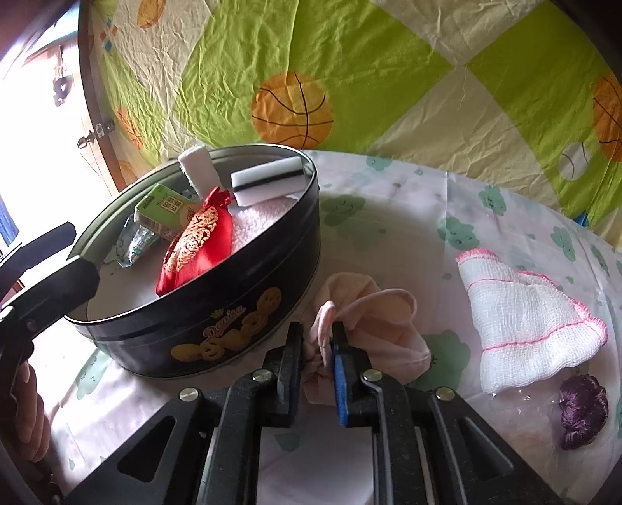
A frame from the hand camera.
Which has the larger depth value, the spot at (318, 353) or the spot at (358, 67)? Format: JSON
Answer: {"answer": "spot at (358, 67)"}
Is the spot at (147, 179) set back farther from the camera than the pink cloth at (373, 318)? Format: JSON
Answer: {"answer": true}
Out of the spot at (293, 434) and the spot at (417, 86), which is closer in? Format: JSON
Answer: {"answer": "spot at (293, 434)"}
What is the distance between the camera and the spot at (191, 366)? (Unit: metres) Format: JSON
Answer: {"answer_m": 0.127}
